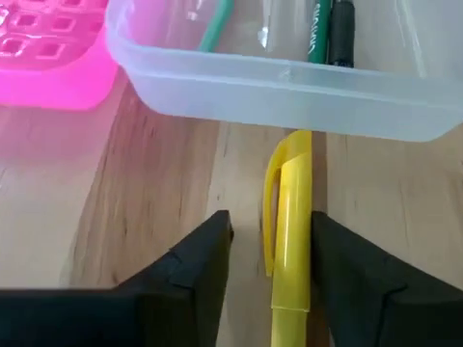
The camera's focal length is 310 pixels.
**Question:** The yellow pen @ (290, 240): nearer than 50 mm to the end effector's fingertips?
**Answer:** yep

